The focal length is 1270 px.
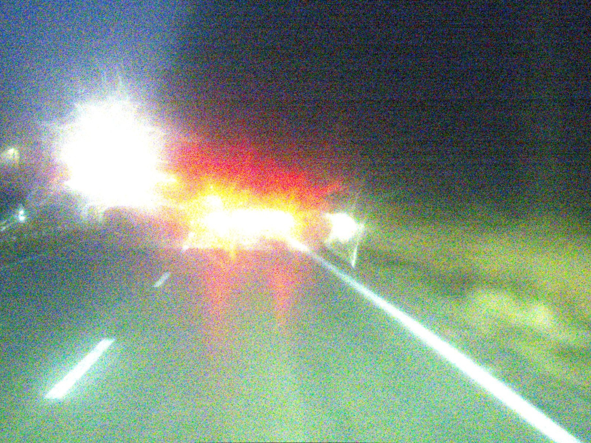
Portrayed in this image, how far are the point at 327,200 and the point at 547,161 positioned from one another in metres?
6.83

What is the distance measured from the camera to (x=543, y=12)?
24.7 meters

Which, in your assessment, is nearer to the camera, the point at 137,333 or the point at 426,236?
the point at 137,333

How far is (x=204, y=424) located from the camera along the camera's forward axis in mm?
8587

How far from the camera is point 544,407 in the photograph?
9020mm

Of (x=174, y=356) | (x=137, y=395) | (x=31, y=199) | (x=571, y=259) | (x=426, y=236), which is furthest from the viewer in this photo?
(x=31, y=199)

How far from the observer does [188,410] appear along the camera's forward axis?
30.0ft

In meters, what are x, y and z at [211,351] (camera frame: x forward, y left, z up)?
(12.82, 0.85, -1.31)

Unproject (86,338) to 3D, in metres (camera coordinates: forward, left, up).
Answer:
(13.20, 2.18, -1.21)

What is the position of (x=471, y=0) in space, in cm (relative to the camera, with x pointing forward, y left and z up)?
(3027, -420, 524)

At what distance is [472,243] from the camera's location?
26.3 metres

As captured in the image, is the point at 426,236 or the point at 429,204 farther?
the point at 429,204

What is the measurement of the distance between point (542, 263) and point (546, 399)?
10364 mm

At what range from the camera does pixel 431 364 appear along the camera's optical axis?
444 inches

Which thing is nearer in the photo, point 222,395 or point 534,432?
point 534,432

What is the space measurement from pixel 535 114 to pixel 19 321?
40.5 feet

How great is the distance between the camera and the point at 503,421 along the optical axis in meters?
8.64

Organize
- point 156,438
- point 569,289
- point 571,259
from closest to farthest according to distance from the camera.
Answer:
point 156,438
point 569,289
point 571,259

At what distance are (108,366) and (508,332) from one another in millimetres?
4006

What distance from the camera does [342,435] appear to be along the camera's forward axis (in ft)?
26.6

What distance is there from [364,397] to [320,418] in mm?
1122

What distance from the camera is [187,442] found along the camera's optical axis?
309 inches

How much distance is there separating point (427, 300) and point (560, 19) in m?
8.52
